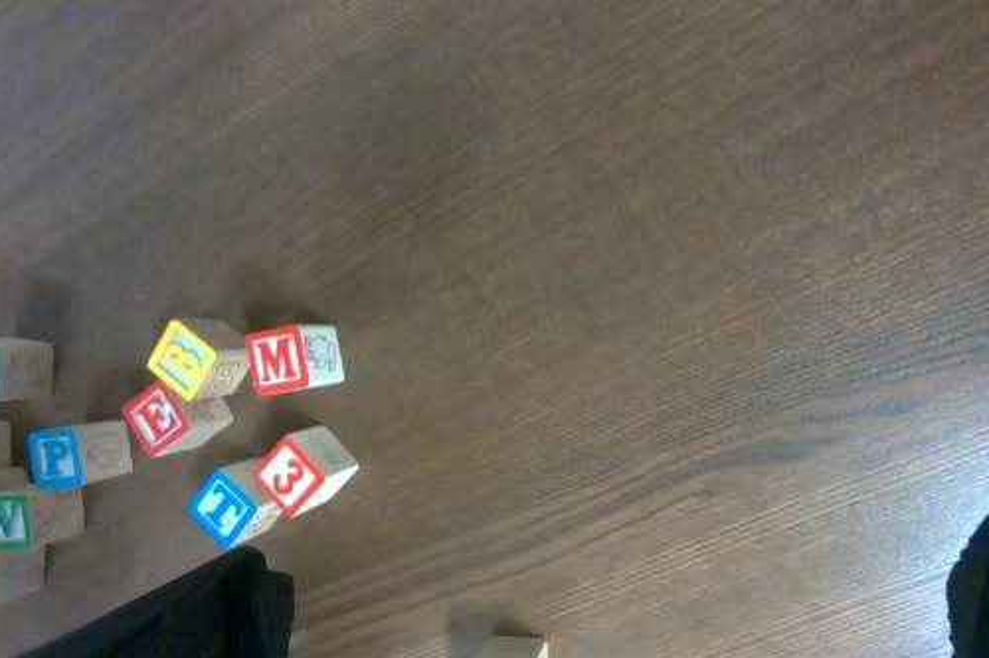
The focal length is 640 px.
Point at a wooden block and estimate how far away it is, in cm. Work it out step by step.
Position in the image: (82, 453)
Endpoints: (74, 425), (84, 485)
Size in pixels = sqrt((84 - 74)^2 + (485 - 425)^2) = 61 px
Real size: about 3.2 cm
Distance from the camera = focal length * real size / size in pixels = 640 * 3.2 / 61 = 33.6 cm
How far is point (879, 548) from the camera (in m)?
0.291
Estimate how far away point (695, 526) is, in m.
0.306
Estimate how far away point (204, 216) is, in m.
0.347
